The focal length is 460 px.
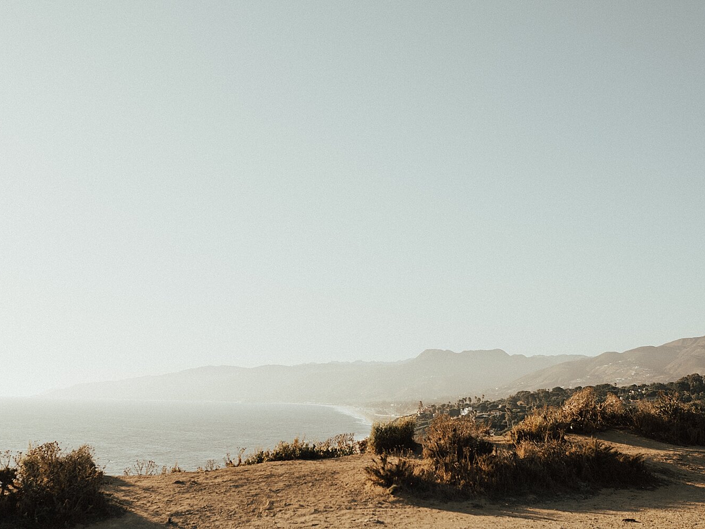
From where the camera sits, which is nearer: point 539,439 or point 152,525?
point 152,525

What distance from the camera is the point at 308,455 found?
1545 cm

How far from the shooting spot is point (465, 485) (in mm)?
10508

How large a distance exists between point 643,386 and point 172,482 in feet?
172

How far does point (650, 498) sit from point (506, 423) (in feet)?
76.3

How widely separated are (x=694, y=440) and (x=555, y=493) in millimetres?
9116

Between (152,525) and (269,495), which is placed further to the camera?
(269,495)

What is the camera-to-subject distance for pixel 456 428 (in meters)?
12.3

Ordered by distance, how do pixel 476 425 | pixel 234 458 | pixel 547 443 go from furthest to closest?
pixel 234 458 > pixel 476 425 > pixel 547 443

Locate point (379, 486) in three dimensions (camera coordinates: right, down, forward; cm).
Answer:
(62, 509, 1062)

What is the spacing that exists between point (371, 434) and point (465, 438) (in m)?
4.33

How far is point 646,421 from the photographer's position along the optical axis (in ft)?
55.4

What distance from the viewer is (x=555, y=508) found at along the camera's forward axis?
9565mm

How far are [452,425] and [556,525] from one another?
433 centimetres

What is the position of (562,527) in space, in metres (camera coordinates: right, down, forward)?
(3.63, 4.57, 8.09)

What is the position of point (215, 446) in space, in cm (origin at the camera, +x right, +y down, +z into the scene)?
(-1961, 2606, 6594)

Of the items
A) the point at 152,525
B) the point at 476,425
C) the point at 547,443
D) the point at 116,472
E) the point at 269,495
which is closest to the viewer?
the point at 152,525

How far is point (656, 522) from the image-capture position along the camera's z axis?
8534mm

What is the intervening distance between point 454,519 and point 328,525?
7.77 ft

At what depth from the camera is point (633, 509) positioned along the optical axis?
9.46 metres

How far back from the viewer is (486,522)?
8483 mm

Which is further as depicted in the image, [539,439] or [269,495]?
[539,439]

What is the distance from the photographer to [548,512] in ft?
30.1
